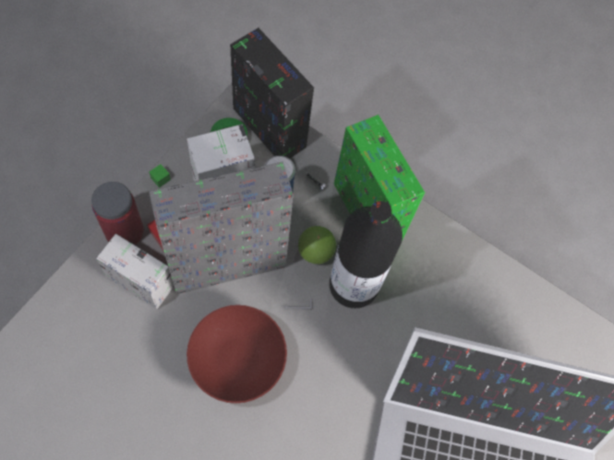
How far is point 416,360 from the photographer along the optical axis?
3.691ft

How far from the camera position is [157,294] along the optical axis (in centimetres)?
123.8

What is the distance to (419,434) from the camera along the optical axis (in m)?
1.22

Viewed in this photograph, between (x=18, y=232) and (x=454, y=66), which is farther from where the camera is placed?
(x=454, y=66)

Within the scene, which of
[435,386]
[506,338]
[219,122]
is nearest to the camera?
[435,386]

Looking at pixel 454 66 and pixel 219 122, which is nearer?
pixel 219 122

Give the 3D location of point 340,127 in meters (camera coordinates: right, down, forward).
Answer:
(0.095, -0.293, 2.149)

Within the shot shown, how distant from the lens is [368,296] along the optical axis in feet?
4.11

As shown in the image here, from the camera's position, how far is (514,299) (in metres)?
1.33

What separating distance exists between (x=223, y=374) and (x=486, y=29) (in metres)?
1.54

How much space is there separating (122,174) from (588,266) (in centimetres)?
128.1

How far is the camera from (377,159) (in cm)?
118.8

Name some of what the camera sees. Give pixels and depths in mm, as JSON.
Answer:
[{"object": "box", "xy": [136, 271], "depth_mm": 1206}]

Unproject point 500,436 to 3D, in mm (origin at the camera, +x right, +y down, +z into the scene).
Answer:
(312, 333, 1224)

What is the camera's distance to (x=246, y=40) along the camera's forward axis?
1265 millimetres

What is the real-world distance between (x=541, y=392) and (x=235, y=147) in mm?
604

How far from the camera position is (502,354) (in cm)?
107.0

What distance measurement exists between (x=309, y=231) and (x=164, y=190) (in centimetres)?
32.6
